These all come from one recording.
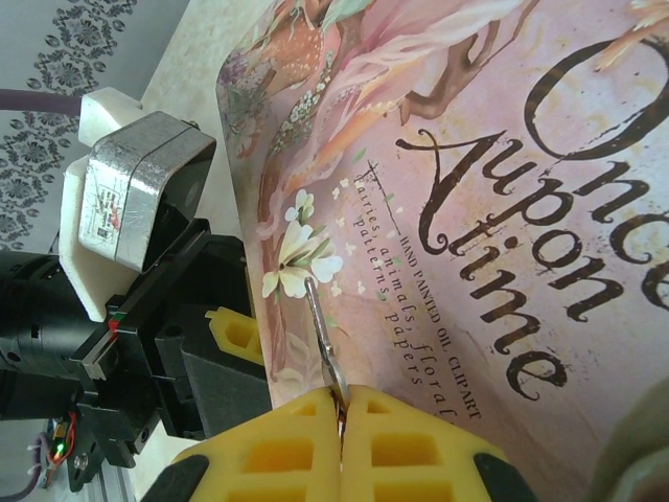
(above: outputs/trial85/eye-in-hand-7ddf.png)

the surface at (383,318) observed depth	10.2 cm
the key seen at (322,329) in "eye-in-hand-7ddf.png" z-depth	11.3 cm
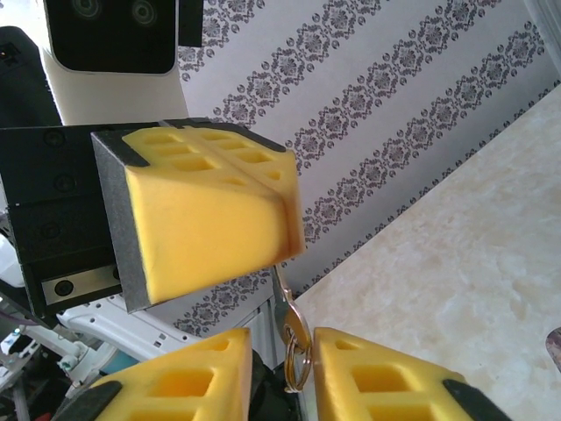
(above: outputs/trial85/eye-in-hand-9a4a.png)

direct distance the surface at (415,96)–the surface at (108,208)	67.7 cm
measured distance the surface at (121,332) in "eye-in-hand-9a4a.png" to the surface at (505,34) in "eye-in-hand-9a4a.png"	81.2 cm
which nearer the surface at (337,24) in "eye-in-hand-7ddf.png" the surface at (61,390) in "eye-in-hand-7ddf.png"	the surface at (337,24) in "eye-in-hand-7ddf.png"
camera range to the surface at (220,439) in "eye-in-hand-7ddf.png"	6.9 cm
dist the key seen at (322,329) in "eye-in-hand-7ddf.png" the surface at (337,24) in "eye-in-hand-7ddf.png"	10.5 cm
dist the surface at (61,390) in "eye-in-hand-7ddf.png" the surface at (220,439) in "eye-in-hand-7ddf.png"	40.9 cm
